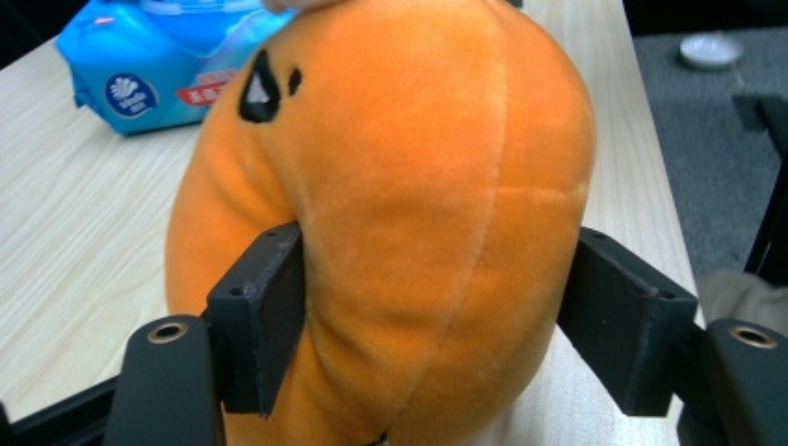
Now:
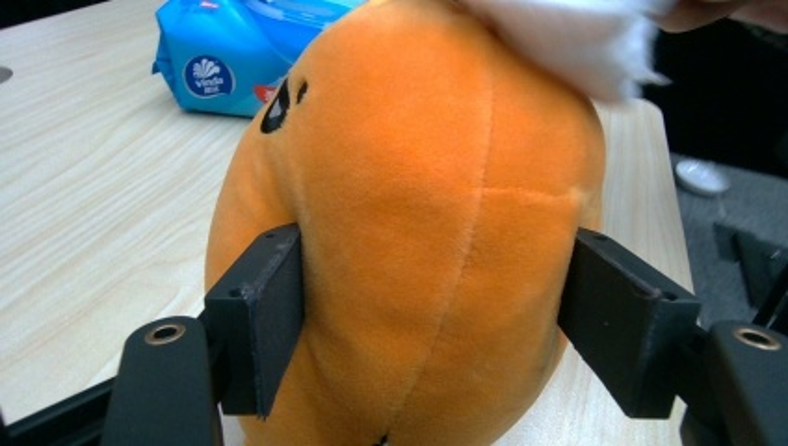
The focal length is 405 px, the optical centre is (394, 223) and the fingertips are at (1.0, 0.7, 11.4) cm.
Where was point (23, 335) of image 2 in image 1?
out of view
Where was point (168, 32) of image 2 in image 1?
[74, 61]
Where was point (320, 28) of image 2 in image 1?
[222, 11]
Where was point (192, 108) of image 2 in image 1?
[129, 131]
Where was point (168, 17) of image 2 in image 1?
[68, 45]
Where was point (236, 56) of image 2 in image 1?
[148, 66]
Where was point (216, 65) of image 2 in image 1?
[132, 81]
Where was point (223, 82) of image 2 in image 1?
[146, 96]
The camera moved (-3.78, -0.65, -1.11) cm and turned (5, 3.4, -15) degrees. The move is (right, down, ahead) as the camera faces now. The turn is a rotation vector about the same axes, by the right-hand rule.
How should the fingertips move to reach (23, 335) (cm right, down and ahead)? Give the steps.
Match in image 1: out of view, so can't triangulate
Estimated depth ≈ 16.4 cm
Right of the camera ≈ -15.2 cm
Down from the camera ≈ 4.6 cm
From the fingertips = (right, down, depth) - fingertips = (-15.2, 4.6, 16.4) - (1.0, 0.7, 11.4) = (-16.2, 3.9, 5.0) cm
Between the fingers? no
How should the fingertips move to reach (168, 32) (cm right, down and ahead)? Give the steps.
Match in image 1: (74, 61)
Lens distortion: small
Without the rotation = (74, 61) rotated by (-5, -3.4, 15) degrees = (97, 14)
Parallax in x = 97 - 168 = -71 px
Pixels from centre = 97 - 394 = -297 px
Depth = (focal length * move right - pixels from centre * move ahead) / parallax = (405 * (-3.78) - (-297) * (-1.11)) / (-71) = (-1530.9 - 329.67) / (-71) = -1860.57 / (-71) = 26.2 cm
Right of the camera ≈ -14.8 cm
Down from the camera ≈ -12.5 cm
From the fingertips = (right, down, depth) - fingertips = (-14.8, -12.5, 26.2) - (1.0, 0.7, 11.4) = (-15.8, -13.2, 14.8) cm
Between the fingers? no
